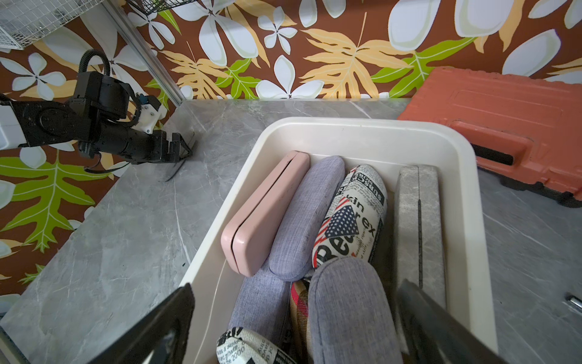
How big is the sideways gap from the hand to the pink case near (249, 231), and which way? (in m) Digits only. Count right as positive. -0.039
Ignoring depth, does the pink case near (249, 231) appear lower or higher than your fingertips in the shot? Higher
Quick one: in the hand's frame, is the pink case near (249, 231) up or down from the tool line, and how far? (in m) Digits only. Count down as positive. 0.039
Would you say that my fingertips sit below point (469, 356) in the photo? No
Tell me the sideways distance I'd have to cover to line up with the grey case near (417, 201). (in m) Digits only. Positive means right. 0.122
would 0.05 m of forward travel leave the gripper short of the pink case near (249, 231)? Yes
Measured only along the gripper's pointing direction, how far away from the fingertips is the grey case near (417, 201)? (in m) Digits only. 0.108
